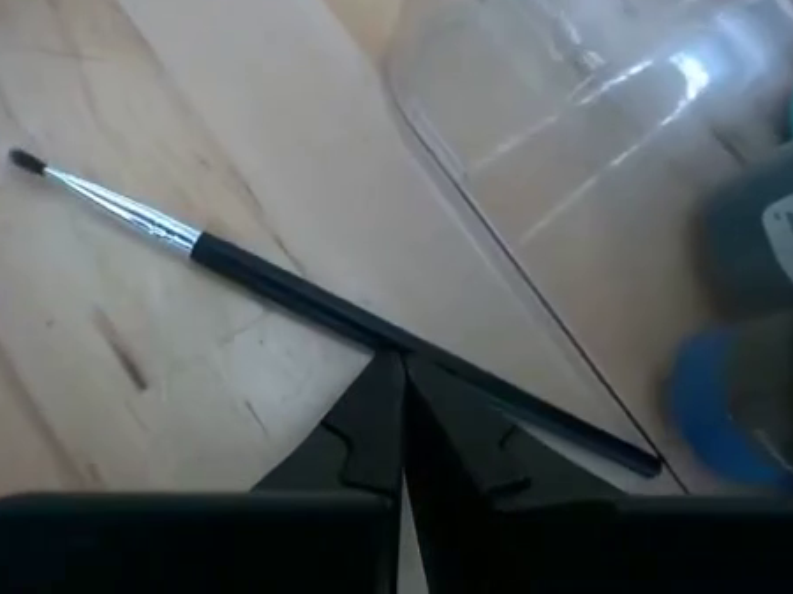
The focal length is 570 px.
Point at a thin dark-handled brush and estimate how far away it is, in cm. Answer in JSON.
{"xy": [224, 263], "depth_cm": 10.7}
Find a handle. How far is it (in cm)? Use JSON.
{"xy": [339, 318], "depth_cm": 10.9}
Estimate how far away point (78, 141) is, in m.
0.11
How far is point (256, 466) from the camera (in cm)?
10.0
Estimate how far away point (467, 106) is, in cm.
13.5
